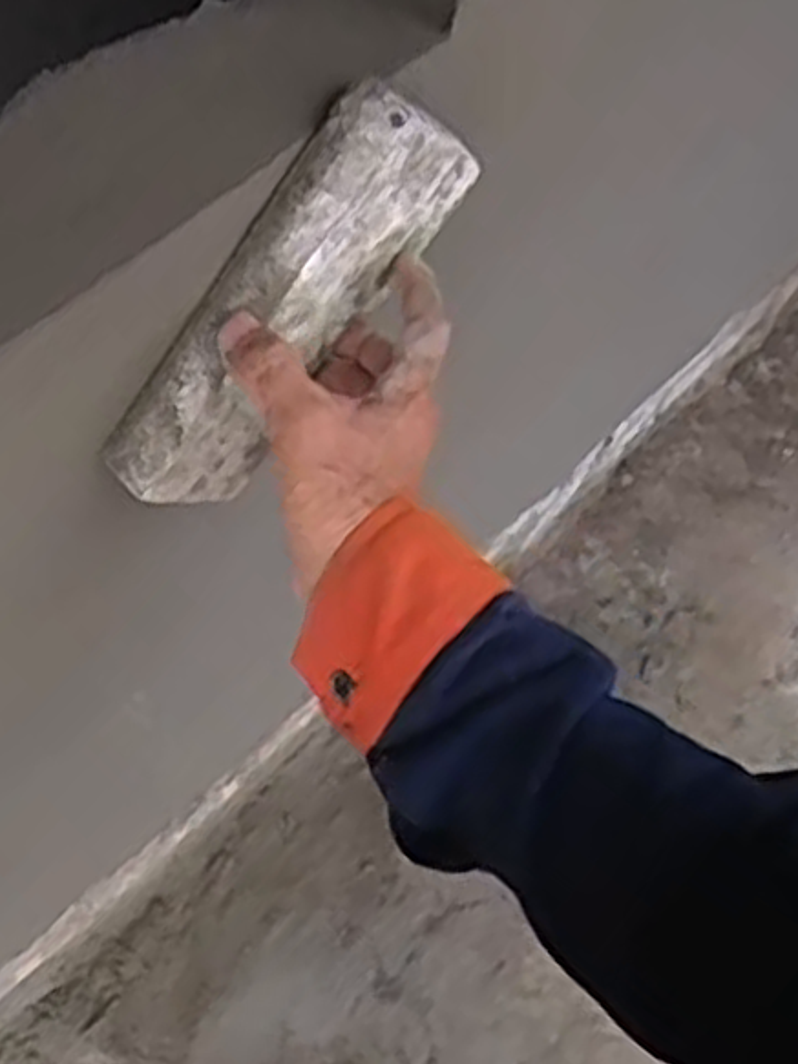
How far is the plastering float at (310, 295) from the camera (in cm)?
55.0
